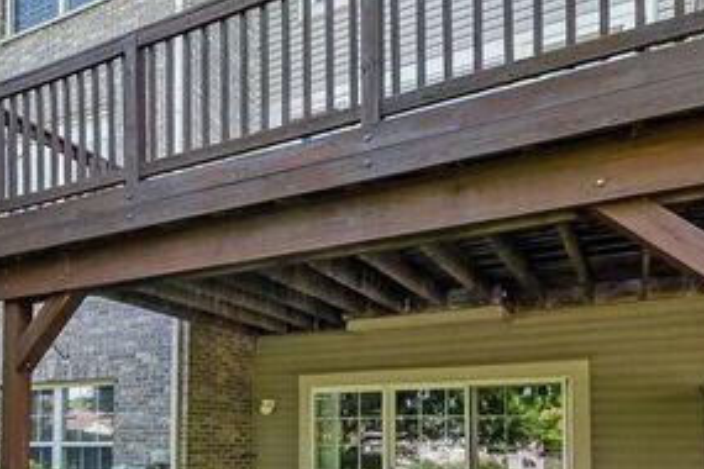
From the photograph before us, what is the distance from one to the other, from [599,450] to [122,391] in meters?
4.73

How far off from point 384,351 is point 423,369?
486 mm

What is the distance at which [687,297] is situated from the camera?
273 inches

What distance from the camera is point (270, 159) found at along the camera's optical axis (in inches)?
171

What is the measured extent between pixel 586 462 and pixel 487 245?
8.66 ft

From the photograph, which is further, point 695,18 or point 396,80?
point 396,80

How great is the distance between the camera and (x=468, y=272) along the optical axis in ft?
20.4

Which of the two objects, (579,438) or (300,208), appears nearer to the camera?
(300,208)

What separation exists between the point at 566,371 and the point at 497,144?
421 cm

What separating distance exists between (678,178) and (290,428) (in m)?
6.15

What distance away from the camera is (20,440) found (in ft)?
17.1

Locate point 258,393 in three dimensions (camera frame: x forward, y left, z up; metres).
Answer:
(8.89, 1.08, -1.82)

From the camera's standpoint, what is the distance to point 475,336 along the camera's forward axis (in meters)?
7.83

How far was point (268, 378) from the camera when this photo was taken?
8.86m

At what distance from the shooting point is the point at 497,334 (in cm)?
774

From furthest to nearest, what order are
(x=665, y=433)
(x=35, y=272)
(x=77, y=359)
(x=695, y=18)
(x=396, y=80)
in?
1. (x=77, y=359)
2. (x=665, y=433)
3. (x=35, y=272)
4. (x=396, y=80)
5. (x=695, y=18)

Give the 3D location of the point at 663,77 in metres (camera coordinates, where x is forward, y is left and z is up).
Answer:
(3.35, -1.26, 0.63)

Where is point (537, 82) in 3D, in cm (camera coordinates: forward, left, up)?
(367, -83, 68)

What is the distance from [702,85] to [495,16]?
4.25 metres

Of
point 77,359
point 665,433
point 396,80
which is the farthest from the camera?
point 77,359

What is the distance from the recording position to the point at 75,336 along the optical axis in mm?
8533

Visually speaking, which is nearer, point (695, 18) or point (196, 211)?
point (695, 18)

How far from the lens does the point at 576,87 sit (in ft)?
11.6
